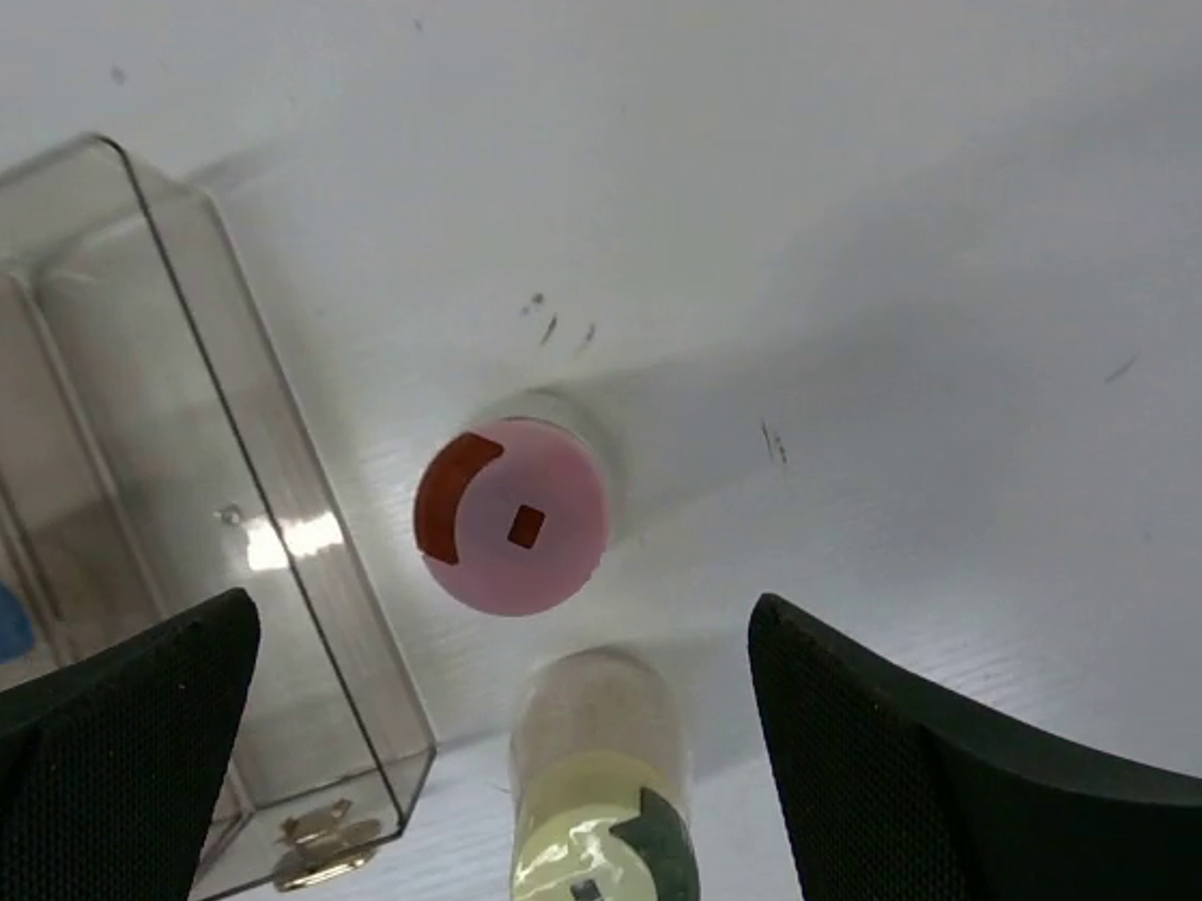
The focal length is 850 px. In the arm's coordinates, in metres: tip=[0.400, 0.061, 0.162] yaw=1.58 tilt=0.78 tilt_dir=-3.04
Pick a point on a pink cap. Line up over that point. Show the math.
Pink cap: at (510, 508)
Where the gripper would land: (528, 564)
Gap right in the picture ≈ -0.004 m
Gap up in the picture ≈ 0.013 m
Picture right, in the arm's axes = (cos(yaw), sin(yaw)) = (cos(1.58), sin(1.58)) = (-0.009, 1.000)
Picture up, in the arm's axes = (-sin(yaw), cos(yaw)) = (-1.000, -0.009)
Move = gap right * picture right + gap up * picture up = -0.004 * (-0.009, 1.000) + 0.013 * (-1.000, -0.009) = (-0.013, -0.004) m
Target = tip + move = (0.400, 0.061) + (-0.013, -0.004) = (0.387, 0.057) m
Distance to move = sqrt((-0.013)^2 + (-0.004)^2) = 0.014 m
Lined up to begin with (within 0.02 m)? 0.014 < 0.02, so yes
